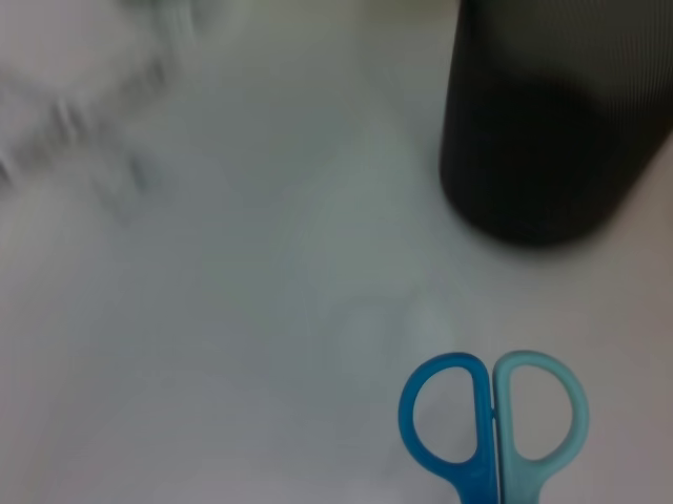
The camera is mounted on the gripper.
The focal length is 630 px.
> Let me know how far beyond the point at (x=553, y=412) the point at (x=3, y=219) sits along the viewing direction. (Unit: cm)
4.1 cm.
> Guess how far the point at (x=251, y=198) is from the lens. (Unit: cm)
28.4 cm.
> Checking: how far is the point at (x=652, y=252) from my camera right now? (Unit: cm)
26.4 cm.
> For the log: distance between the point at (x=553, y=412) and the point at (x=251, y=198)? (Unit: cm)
15.3 cm.
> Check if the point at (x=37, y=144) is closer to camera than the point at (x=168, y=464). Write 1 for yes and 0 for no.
0
